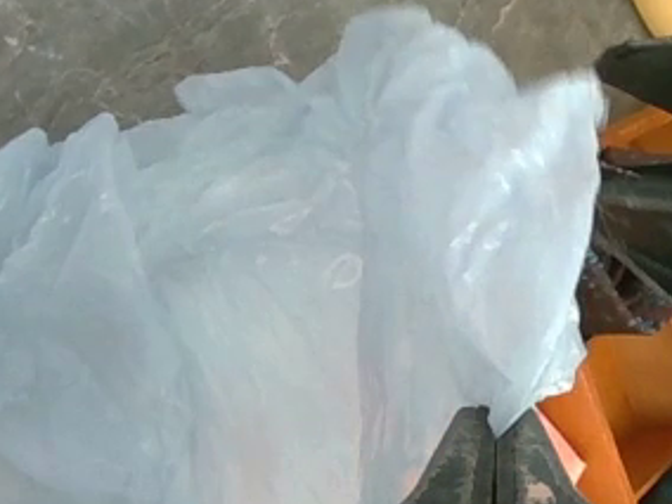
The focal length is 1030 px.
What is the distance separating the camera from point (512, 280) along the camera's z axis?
0.171 metres

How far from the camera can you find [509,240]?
17.5cm

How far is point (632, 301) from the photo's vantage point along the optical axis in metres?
0.493

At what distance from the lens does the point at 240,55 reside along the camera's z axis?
0.451 meters

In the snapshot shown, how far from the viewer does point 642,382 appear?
564 millimetres

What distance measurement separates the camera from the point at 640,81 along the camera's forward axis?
13.84 inches
